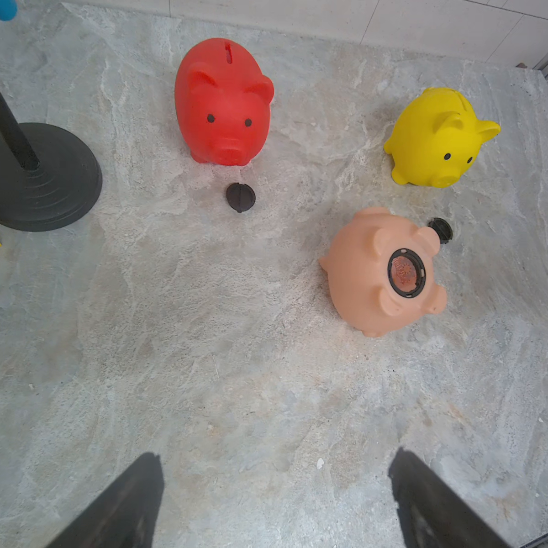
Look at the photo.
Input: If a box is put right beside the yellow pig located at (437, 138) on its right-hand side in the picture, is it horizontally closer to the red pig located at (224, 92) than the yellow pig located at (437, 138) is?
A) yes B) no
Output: B
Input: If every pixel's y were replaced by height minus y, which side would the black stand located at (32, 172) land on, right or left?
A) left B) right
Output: A
